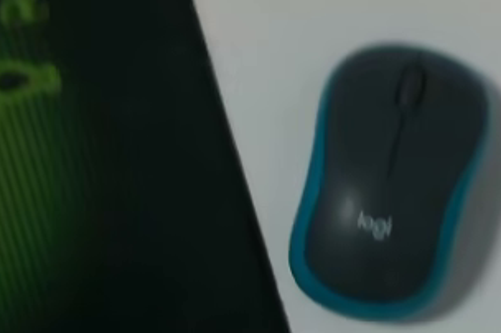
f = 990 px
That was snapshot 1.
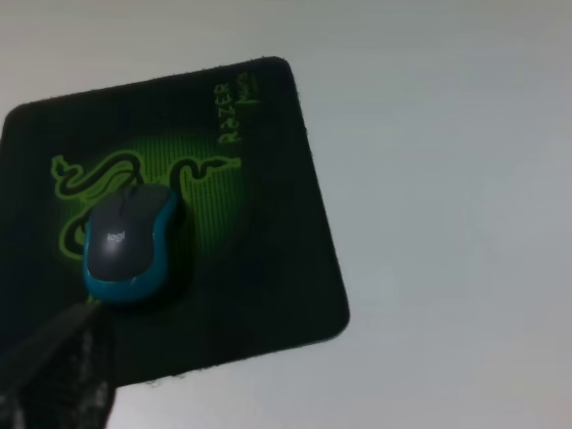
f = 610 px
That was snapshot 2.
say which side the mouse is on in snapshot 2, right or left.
left
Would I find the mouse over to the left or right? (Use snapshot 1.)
right
